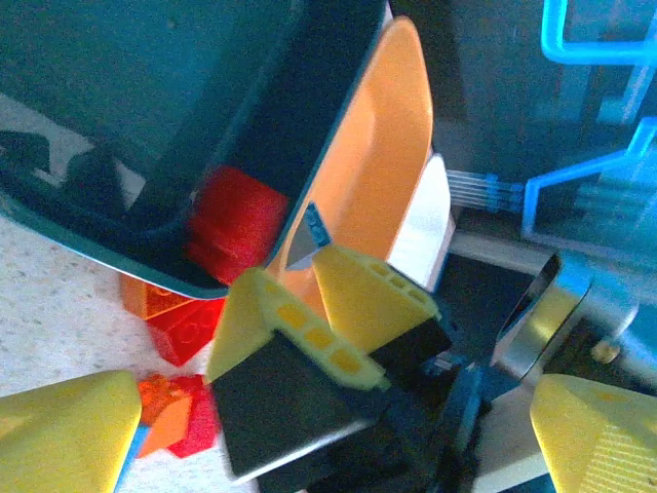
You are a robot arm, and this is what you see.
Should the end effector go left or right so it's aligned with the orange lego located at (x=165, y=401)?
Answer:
Left.
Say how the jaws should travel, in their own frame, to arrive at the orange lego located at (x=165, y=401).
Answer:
3.9 in left, 4.6 in down and 3.9 in forward.
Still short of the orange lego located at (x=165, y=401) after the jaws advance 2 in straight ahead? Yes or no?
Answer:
Yes.
